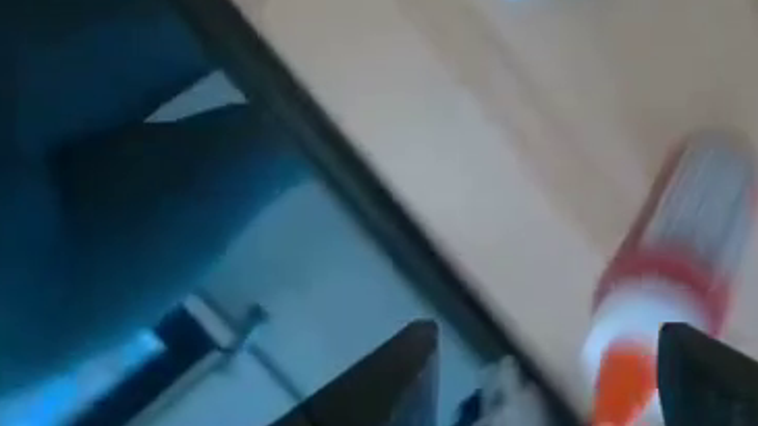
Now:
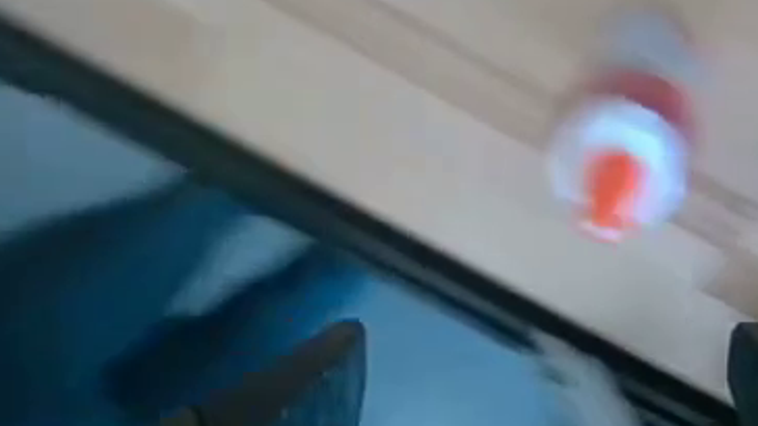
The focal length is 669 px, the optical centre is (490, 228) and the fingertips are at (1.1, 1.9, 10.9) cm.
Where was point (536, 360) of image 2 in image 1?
[485, 370]
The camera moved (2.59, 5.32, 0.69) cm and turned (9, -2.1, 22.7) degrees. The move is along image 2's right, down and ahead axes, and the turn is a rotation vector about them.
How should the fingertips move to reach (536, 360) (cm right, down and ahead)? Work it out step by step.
Match in image 1: (485, 370)
Lens distortion: small
Without the rotation = (485, 370) rotated by (-9, 2.1, -22.7) degrees = (588, 468)
Shift in y = 468 - 360 = 108 px
Pixels from centre = 468 - 228 = 240 px
Depth = (focal length · move down - pixels from centre · move ahead) / shift = (669 · 5.32 - 240 · 0.69) / 108 = (3559.08 - 165.6) / 108 = 3393.48 / 108 = 31.4 cm
Right of the camera = (x - centre x) · depth / focal length = (536 - 490) · 31.4 / 669 = 2.2 cm
Down from the camera = (y - centre y) · depth / focal length = (360 - 228) · 31.4 / 669 = 6.2 cm
Offset = (right, down, depth) - fingertips = (2.2, 6.2, 31.4) - (1.1, 1.9, 10.9) = (1.1, 4.3, 20.5) cm
If I closed now, would that point be between the fingertips? no
